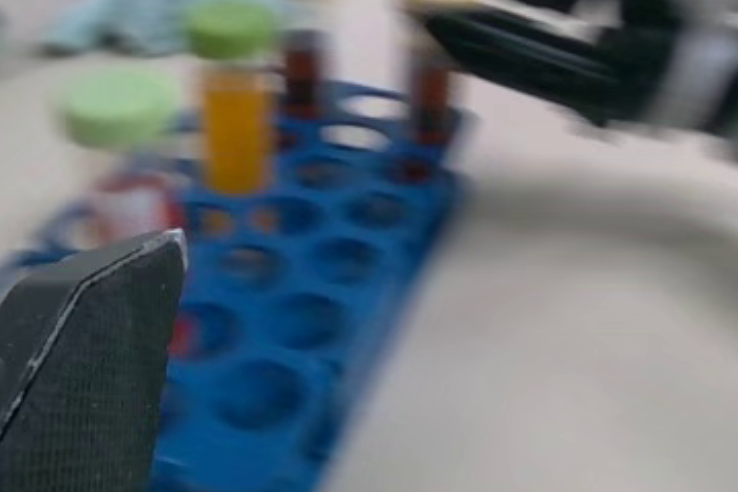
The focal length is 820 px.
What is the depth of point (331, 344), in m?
0.27
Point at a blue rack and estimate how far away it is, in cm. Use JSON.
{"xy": [305, 268], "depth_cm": 29.9}
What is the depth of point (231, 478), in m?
0.22
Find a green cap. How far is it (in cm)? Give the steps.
Pixel: (227, 29)
Opposite edges: (186, 28), (276, 28)
Span in the image = 276 - 186 = 90 px
Actual span: about 3.3 cm
Depth = focal length * actual span / span in the image = 820 * 3.3 / 90 = 30.1 cm
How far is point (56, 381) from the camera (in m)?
0.07
